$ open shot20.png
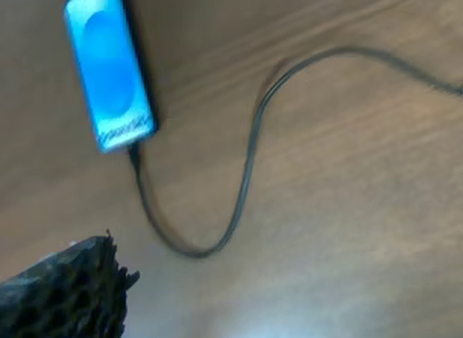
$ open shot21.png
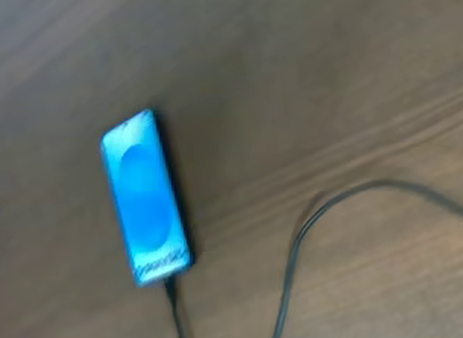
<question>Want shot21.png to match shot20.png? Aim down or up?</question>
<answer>Down.</answer>
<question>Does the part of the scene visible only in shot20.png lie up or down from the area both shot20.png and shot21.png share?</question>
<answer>Down.</answer>
